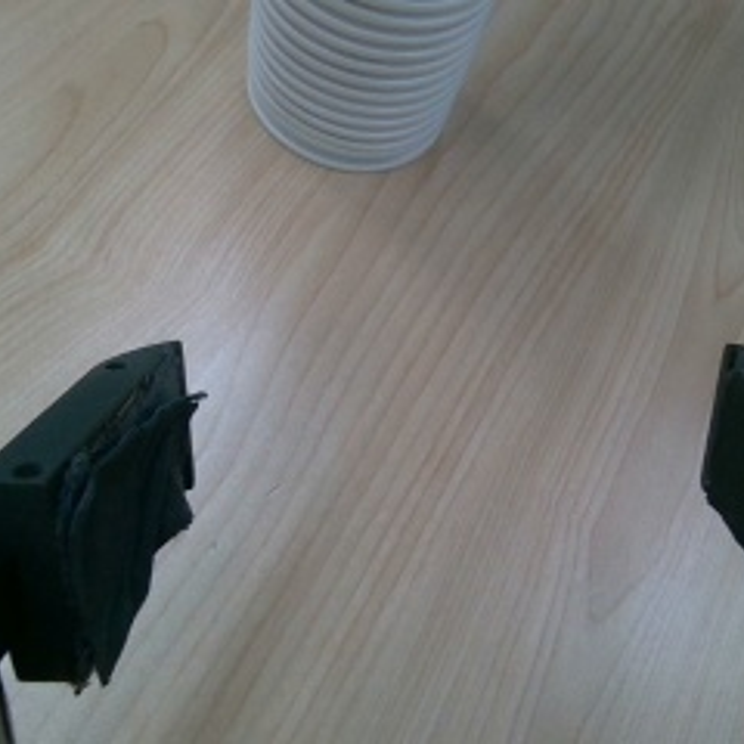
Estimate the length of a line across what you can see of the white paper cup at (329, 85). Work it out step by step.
True size ≈ 6.9 cm
Edge pixels: (249, 85), (460, 85)
Apparent size = 460 − 249 = 211 px
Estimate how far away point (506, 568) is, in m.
0.187
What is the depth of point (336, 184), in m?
0.226
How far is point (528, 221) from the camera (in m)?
0.236
